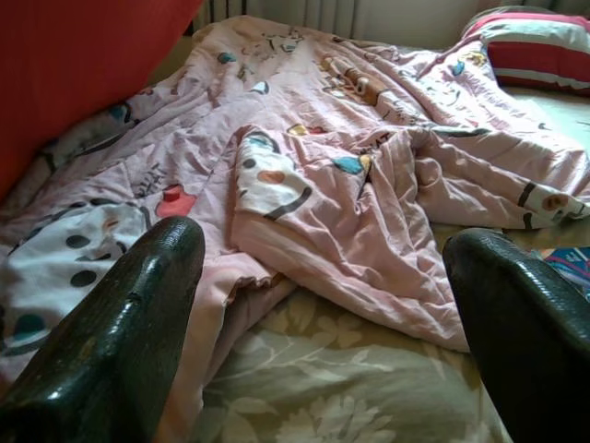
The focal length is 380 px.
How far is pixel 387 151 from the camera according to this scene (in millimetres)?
499

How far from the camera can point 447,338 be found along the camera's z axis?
36.6 cm

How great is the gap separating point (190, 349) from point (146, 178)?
293mm

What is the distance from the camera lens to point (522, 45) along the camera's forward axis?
1.060m

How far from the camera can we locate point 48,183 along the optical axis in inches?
20.98

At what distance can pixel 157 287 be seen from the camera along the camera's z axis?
0.226 feet

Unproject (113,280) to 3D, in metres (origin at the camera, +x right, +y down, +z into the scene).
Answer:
(-0.034, 0.011, 0.067)

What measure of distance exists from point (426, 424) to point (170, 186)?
405 mm

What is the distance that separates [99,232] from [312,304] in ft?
0.824

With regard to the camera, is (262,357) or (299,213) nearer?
(262,357)

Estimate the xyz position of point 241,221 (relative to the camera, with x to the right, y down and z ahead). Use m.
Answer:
(-0.062, 0.001, 0.398)

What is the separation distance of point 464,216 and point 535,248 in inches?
4.24

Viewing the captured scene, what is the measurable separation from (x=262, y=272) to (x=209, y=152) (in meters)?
0.269

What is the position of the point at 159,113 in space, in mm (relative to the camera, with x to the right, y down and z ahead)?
(-257, -199, 682)

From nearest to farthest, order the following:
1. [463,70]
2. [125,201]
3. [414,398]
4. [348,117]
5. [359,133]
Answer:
[414,398] < [125,201] < [359,133] < [348,117] < [463,70]

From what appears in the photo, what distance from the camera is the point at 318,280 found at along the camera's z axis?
14.74 inches

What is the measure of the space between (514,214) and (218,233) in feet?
1.371

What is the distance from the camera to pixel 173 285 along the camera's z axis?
78 millimetres

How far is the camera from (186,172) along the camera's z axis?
52.3cm

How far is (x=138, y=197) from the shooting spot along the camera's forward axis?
0.476 meters

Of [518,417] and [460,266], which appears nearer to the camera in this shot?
[518,417]

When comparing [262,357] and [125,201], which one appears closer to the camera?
[262,357]

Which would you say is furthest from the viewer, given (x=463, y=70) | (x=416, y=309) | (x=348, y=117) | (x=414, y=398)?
(x=463, y=70)
